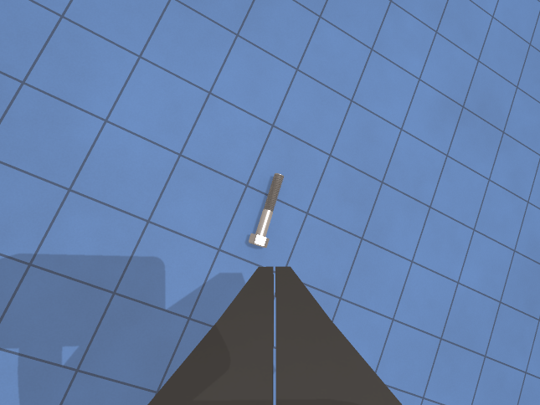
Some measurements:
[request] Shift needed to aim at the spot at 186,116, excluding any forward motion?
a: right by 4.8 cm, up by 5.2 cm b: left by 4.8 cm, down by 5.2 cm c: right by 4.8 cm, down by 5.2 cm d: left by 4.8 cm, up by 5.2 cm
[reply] d
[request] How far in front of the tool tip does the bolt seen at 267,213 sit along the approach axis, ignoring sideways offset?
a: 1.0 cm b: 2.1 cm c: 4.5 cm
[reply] c
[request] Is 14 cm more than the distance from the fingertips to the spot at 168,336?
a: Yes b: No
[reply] a
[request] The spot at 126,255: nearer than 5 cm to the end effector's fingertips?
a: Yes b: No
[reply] b
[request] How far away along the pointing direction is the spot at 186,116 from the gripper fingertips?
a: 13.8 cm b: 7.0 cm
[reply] b
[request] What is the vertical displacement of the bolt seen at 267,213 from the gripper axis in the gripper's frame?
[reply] up by 0.5 cm
